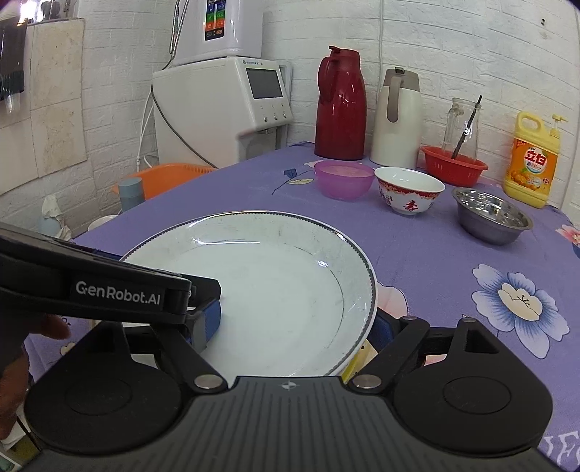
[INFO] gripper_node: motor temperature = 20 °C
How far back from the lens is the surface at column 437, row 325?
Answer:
19 centimeters.
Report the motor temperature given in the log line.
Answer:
The motor temperature is 20 °C.
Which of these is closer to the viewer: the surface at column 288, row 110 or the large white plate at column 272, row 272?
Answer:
The large white plate at column 272, row 272.
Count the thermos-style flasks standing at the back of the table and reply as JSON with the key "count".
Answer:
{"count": 2}
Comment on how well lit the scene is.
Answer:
The scene is brightly and fairly evenly lit.
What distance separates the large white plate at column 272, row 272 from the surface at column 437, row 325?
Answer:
14 centimeters.
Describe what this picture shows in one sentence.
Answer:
A black gripper holds a large white plate over a table with a purple floral cloth, with bowls, jugs and a yellow bottle further back.
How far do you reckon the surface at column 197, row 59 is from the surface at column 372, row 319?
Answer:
86 centimeters.
